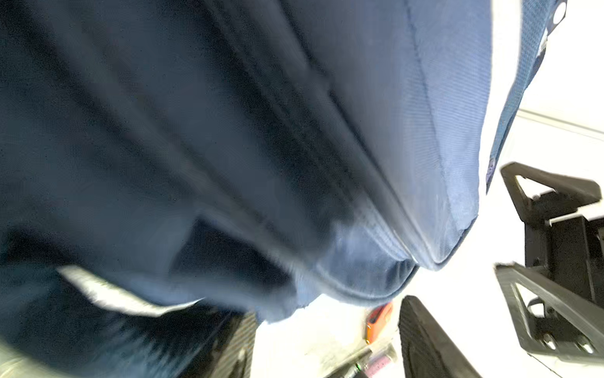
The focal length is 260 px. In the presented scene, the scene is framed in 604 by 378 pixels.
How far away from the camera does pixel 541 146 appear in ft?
2.234

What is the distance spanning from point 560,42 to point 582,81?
13.6cm

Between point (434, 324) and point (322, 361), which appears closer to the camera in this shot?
point (434, 324)

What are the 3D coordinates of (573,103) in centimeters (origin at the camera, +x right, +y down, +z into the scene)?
(69.2, -20.3, 57.7)

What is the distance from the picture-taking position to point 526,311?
0.180 metres

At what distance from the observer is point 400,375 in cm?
76.9

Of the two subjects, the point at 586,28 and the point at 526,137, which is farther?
the point at 526,137

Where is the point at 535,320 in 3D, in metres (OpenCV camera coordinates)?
(0.175, 0.092, 0.183)

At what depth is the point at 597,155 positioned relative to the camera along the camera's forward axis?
606mm

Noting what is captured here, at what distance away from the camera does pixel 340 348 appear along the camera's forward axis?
1.633 ft

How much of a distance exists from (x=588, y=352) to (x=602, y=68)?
0.609 metres

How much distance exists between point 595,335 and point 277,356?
302mm

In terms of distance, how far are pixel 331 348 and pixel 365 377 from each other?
20.3 centimetres

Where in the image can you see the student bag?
(198, 107)

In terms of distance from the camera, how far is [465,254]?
2.494 ft

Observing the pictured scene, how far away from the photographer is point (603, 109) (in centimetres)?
53.9

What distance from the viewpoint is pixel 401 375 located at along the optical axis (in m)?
0.778

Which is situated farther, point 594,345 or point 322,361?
point 322,361
